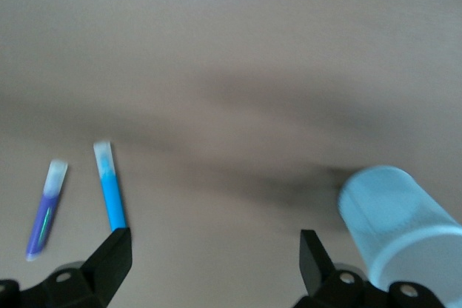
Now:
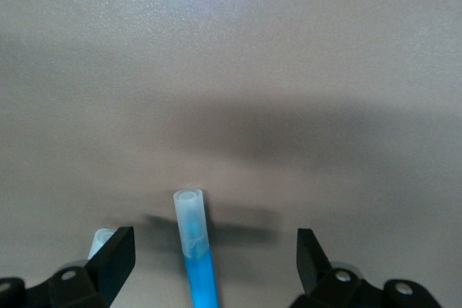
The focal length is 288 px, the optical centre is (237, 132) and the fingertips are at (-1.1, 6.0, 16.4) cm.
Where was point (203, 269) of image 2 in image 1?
[112, 185]
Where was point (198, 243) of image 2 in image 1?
[107, 171]
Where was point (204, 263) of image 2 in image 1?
[112, 181]
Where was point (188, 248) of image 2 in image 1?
[102, 173]
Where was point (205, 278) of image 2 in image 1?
[113, 191]
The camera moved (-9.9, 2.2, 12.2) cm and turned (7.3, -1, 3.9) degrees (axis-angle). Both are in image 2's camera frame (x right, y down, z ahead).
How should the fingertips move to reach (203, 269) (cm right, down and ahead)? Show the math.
Same point in image 1: (112, 185)
Lens distortion: small
Corrected for the turn = (112, 185) rotated by (-7.3, 1, -3.9) degrees = (119, 232)
Parallax in x = 119 - 203 = -84 px
Pixels from centre = 119 - 237 = -118 px
Depth = (focal length × move right - pixels from centre × move ahead) / parallax = (288 × (-9.9) - (-118) × 12.2) / (-84) = (-2851.2 - (-1439.6)) / (-84) = -1411.6 / (-84) = 16.8 cm
Right of the camera = (x - centre x) × depth / focal length = (203 - 237) × 16.8 / 288 = -2.0 cm
Down from the camera = (y - centre y) × depth / focal length = (269 - 132) × 16.8 / 288 = 8.0 cm
From the fingertips = (right, down, depth) - fingertips = (-2.0, 8.0, 16.8) - (-1.1, 6.0, 16.4) = (-0.9, 2.0, 0.4) cm
Would the fingertips close on that exact spot? no
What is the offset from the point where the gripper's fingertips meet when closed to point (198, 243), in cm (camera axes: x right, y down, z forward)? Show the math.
Same point in image 1: (107, 171)
Lens distortion: small
Corrected for the turn = (107, 171) rotated by (-7.3, 1, -3.9) degrees = (114, 218)
Parallax in x = 114 - 198 = -84 px
Pixels from centre = 114 - 237 = -123 px
Depth = (focal length × move right - pixels from centre × move ahead) / parallax = (288 × (-9.9) - (-123) × 12.2) / (-84) = (-2851.2 - (-1500.6)) / (-84) = -1350.6 / (-84) = 16.1 cm
Right of the camera = (x - centre x) × depth / focal length = (198 - 237) × 16.1 / 288 = -2.2 cm
Down from the camera = (y - centre y) × depth / focal length = (243 - 132) × 16.1 / 288 = 6.2 cm
From the fingertips = (right, down, depth) - fingertips = (-2.2, 6.2, 16.1) - (-1.1, 6.0, 16.4) = (-1.1, 0.2, -0.3) cm
Would the fingertips close on that exact spot? yes
